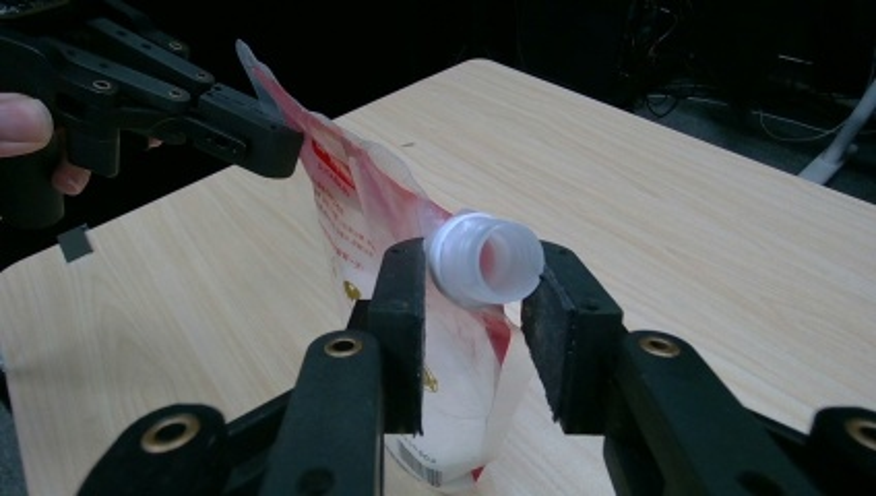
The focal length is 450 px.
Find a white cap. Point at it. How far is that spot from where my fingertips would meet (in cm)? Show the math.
Where the fingertips would meet: pixel (473, 273), depth: about 11.2 cm
White cap: pixel (484, 253), depth: about 7.9 cm
Forward = object depth - fingertip depth = 7.9 - 11.2 = -3.3 cm
Right of the fingertips: about -0.1 cm
Down from the fingertips: about -0.6 cm
Straight-line distance = sqrt(forward^2 + right^2 + down^2) = sqrt((-3.3)^2 + (-0.1)^2 + (-0.6)^2) = 3.4 cm
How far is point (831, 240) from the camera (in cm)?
35.7
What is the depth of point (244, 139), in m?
0.17
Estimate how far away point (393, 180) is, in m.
0.15
